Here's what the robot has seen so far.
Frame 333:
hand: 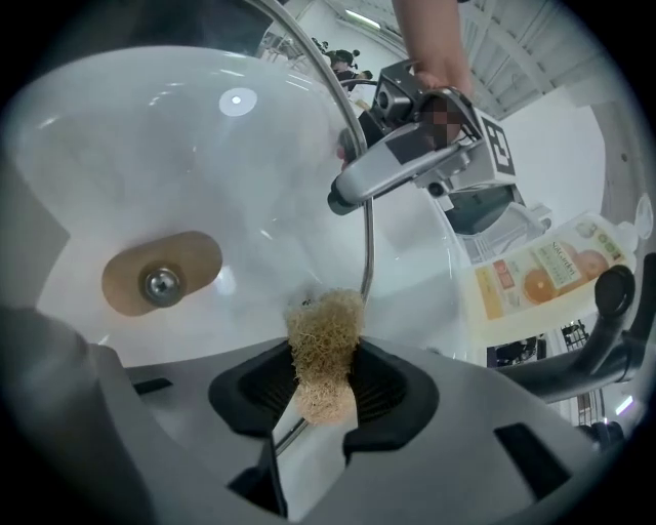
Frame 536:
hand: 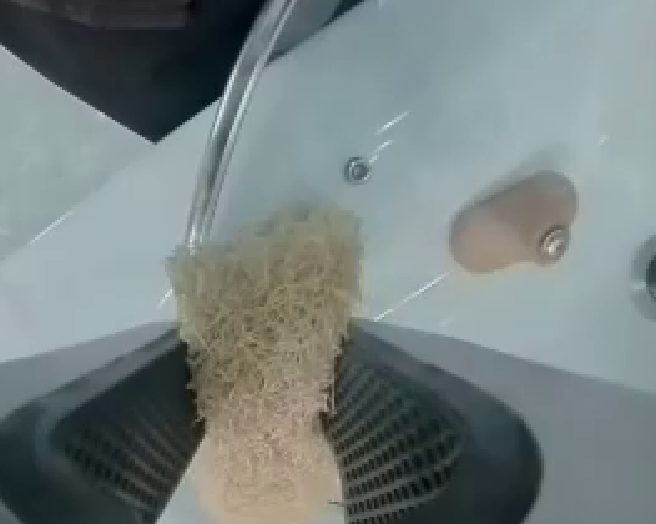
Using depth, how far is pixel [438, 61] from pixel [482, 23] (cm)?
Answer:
2.9
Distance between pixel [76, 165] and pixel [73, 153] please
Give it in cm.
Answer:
3.9
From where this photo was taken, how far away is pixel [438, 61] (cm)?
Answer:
14.2
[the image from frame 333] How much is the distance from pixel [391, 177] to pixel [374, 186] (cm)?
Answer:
1.2
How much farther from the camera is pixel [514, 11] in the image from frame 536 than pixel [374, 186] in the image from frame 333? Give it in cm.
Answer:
4.8
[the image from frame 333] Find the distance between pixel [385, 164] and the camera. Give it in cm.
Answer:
8.4
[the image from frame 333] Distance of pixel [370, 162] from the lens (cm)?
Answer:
8.4
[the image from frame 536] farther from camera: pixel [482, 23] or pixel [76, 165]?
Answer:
pixel [76, 165]
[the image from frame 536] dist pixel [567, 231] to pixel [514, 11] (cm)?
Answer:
10.5
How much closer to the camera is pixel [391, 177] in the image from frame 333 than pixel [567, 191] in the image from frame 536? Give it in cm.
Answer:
9.2
